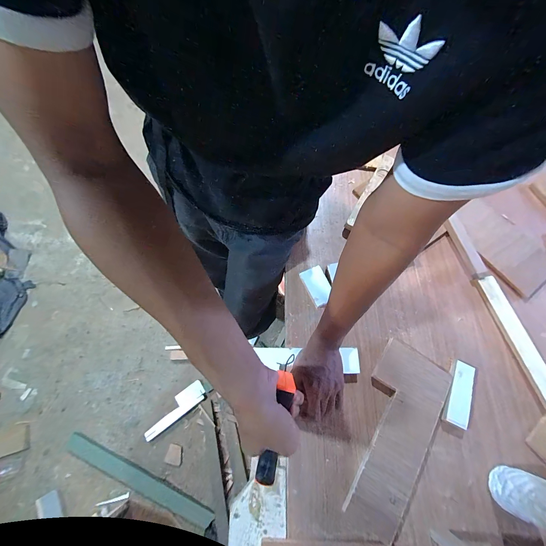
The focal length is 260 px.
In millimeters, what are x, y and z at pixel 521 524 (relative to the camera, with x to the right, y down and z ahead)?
(410, 415, 433)

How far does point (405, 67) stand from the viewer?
0.158 meters

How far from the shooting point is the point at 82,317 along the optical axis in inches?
48.95

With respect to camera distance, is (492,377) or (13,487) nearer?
(492,377)

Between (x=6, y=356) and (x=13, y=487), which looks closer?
(x=13, y=487)

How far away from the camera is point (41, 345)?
1170mm

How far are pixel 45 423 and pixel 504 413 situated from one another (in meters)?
1.483

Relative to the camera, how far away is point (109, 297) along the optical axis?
1284mm

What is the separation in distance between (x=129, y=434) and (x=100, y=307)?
58.8 centimetres

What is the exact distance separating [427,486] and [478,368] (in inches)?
9.05

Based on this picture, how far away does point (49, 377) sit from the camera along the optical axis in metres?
1.110

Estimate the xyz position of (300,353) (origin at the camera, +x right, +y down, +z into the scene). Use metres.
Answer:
(0.051, 0.147, 0.481)

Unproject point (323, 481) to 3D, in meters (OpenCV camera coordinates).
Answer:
(0.083, 0.342, 0.430)

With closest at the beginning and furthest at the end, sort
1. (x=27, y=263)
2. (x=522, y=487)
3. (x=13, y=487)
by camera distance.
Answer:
(x=522, y=487)
(x=13, y=487)
(x=27, y=263)

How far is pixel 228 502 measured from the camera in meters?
0.971

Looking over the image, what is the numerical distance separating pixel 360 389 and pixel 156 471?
97.1 cm

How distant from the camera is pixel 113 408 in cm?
107.9

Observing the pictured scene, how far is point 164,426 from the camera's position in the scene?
3.477ft

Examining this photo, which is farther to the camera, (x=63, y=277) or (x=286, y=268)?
(x=63, y=277)

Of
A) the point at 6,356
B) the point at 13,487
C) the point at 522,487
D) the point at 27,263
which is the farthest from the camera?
the point at 27,263

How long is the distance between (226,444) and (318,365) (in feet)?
2.807

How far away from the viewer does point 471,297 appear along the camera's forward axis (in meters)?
0.560

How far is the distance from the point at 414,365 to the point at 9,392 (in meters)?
1.489
